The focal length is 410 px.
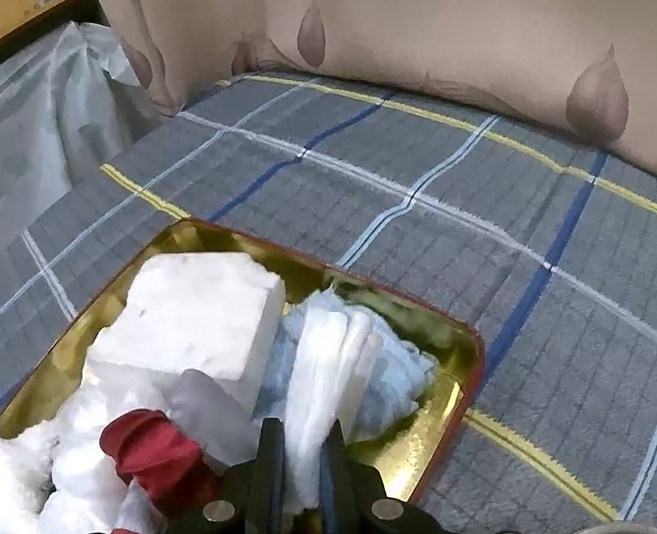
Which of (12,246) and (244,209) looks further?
(12,246)

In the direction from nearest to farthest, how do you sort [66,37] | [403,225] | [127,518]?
[127,518] < [403,225] < [66,37]

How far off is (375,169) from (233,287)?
0.562 ft

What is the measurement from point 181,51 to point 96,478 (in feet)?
1.642

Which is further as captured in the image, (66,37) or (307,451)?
(66,37)

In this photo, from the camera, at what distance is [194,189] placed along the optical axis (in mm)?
314

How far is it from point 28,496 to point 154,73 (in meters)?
0.530

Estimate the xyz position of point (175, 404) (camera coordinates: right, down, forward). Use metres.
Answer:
(-0.044, 0.039, 0.106)

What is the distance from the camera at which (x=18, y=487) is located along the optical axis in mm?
105

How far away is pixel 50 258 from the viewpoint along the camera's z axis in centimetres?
29.1

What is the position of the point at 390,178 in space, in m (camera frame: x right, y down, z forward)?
(0.045, -0.064, 0.285)

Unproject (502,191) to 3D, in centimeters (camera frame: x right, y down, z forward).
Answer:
(12.2, -5.6, 26.3)

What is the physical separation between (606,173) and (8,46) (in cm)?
88.2

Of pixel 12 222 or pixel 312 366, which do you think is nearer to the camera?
pixel 312 366

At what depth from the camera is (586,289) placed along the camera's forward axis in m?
0.204

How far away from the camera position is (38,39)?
530 millimetres

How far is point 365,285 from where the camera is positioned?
0.168m

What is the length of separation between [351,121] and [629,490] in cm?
33.9

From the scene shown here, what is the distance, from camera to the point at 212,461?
0.310ft

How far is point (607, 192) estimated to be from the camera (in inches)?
9.73

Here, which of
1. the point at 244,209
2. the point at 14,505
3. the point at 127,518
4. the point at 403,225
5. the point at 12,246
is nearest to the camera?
the point at 127,518

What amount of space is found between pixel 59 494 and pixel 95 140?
2.483ft

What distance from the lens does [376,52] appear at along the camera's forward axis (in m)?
0.353
